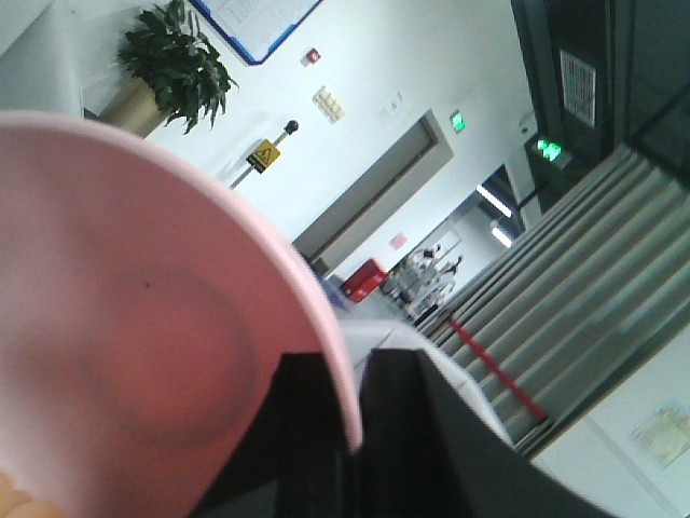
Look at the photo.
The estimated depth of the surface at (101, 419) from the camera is 6.1in.
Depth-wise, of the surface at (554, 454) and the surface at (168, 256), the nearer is the surface at (168, 256).
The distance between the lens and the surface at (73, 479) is 5.9in.
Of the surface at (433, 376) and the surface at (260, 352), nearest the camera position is the surface at (433, 376).
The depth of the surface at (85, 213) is 5.3in.
